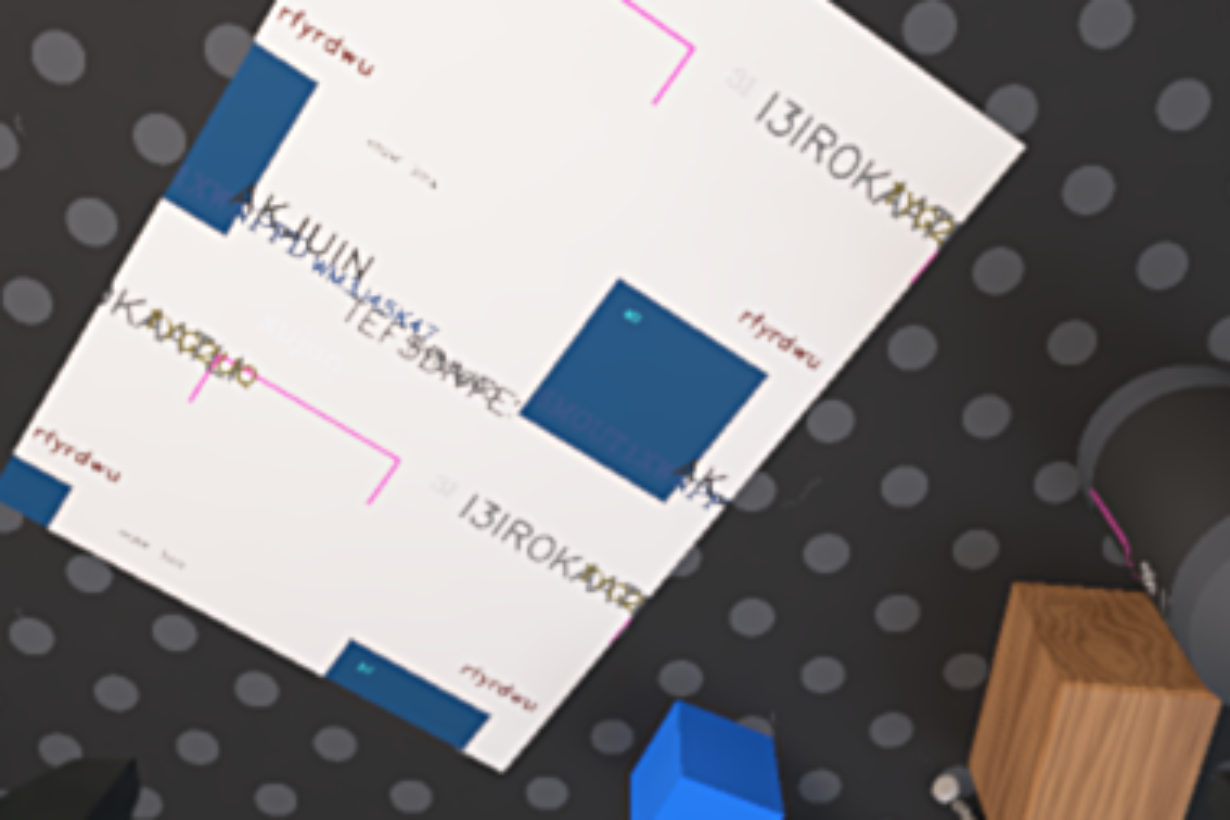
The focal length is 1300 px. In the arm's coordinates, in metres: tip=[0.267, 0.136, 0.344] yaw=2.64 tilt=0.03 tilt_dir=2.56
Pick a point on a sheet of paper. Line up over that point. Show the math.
Sheet of paper: pixel (492, 268)
Spot straight below the gripper: (640, 46)
Error right in the picture ≈ -0.047 m
Error up in the picture ≈ -0.070 m
Picture right, in the arm's axes = (cos(yaw), sin(yaw)) = (cos(2.64), sin(2.64)) = (-0.877, 0.481)
Picture up, in the arm's axes = (-sin(yaw), cos(yaw)) = (-0.481, -0.877)
Move = error right · picture right + error up · picture up = -0.047 · (-0.877, 0.481) + (-0.070) · (-0.481, -0.877) = (0.075, 0.039) m
New position = tip + move = (0.267, 0.136) + (0.075, 0.039) = (0.342, 0.175) m
Length of the move = √(0.075² + 0.039²) = 0.085 m
Lined up before moving (within 0.02 m)? 0.085 ≥ 0.02, so no
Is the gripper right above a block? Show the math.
Block: pixel (704, 798)
Spot straight below the gripper: (640, 46)
Error right in the picture ≈ 0.020 m
Error up in the picture ≈ -0.250 m
Picture right, in the arm's axes = (cos(yaw), sin(yaw)) = (cos(2.64), sin(2.64)) = (-0.877, 0.481)
Picture up, in the arm's axes = (-sin(yaw), cos(yaw)) = (-0.481, -0.877)
Move = error right · picture right + error up · picture up = 0.020 · (-0.877, 0.481) + (-0.250) · (-0.481, -0.877) = (0.103, 0.229) m
New position = tip + move = (0.267, 0.136) + (0.103, 0.229) = (0.370, 0.365) m
Length of the move = √(0.103² + 0.229²) = 0.251 m
Lined up (within 0.02 m)? 0.251 ≥ 0.02, so no
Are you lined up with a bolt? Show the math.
Bolt: pixel (951, 792)
Spot straight below the gripper: (640, 46)
Error right in the picture ≈ 0.114 m
Error up in the picture ≈ -0.277 m
Picture right, in the arm's axes = (cos(yaw), sin(yaw)) = (cos(2.64), sin(2.64)) = (-0.877, 0.481)
Picture up, in the arm's axes = (-sin(yaw), cos(yaw)) = (-0.481, -0.877)
Move = error right · picture right + error up · picture up = 0.114 · (-0.877, 0.481) + (-0.277) · (-0.481, -0.877) = (0.033, 0.298) m
New position = tip + move = (0.267, 0.136) + (0.033, 0.298) = (0.300, 0.434) m
Length of the move = √(0.033² + 0.298²) = 0.300 m
Lined up (within 0.02 m)? 0.300 ≥ 0.02, so no
